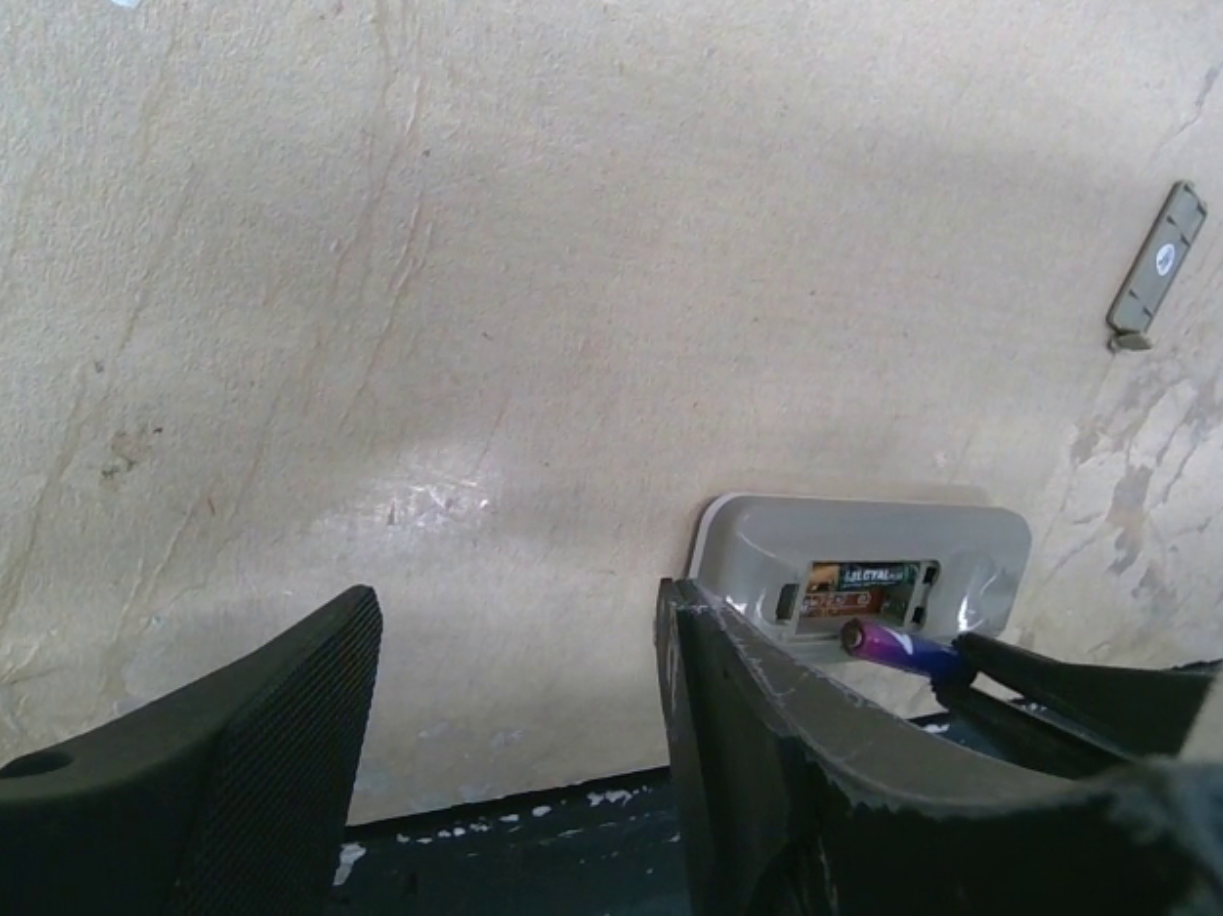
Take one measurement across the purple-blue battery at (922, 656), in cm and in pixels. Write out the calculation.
Real span ≈ 3.7 cm
Opposite edges: (841, 631), (973, 672)
Apparent span = √((973 − 841)² + (672 − 631)²) = 138 px
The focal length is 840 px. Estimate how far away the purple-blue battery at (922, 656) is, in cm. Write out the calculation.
Depth = focal length × real span / apparent span = 840 × 3.7 / 138 = 22.5 cm
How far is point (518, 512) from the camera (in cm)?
20.1
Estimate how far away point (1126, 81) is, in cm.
26.5
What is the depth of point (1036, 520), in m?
0.306
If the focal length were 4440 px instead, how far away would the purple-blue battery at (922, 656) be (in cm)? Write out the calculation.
Depth = focal length × real span / apparent span = 4440 × 3.7 / 138 = 119.0 cm
